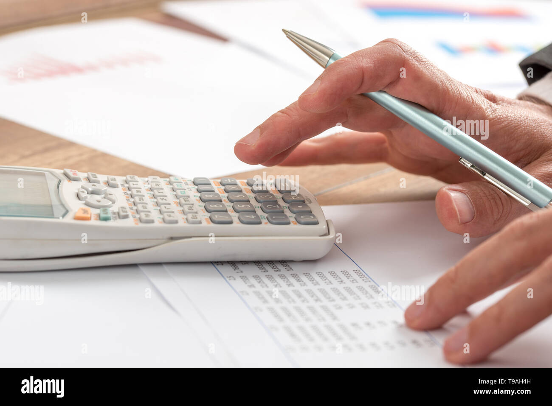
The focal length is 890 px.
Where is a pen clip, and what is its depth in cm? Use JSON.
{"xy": [500, 185], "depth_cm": 29.9}
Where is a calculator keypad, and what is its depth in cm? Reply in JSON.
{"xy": [196, 203], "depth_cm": 29.8}
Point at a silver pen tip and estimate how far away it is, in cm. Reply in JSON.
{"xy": [311, 47], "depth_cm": 32.3}
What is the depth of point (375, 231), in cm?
32.3
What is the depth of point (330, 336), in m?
0.26
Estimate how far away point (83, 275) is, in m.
0.28
